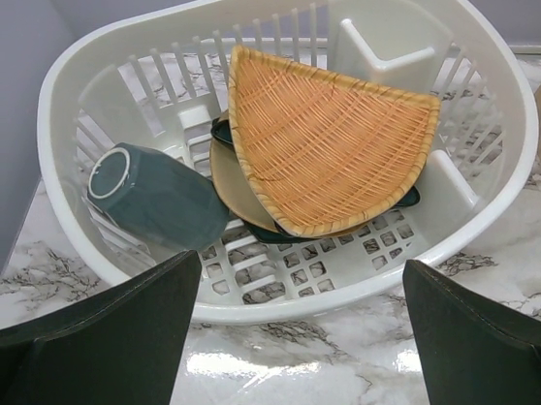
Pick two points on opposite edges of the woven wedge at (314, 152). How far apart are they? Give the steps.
Physical size ≈ 18.4 cm
Edge pixels: (232, 131), (417, 179)
Size in the image = √((417 − 232)² + (179 − 131)²) = 191 px
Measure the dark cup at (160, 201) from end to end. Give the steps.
Physical size ≈ 12.9 cm
Edge pixels: (95, 165), (222, 235)
Size in the image = √((222 − 95)² + (235 − 165)²) = 145 px
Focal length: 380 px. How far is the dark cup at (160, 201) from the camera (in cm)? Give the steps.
Distance = focal length × physical size / size in the image = 380 × 12.9 / 145 = 33.8 cm
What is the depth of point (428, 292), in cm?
11.7
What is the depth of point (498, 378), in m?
0.07
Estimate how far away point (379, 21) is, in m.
0.44
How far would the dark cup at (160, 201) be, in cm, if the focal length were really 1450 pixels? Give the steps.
Distance = focal length × physical size / size in the image = 1450 × 12.9 / 145 = 129.0 cm
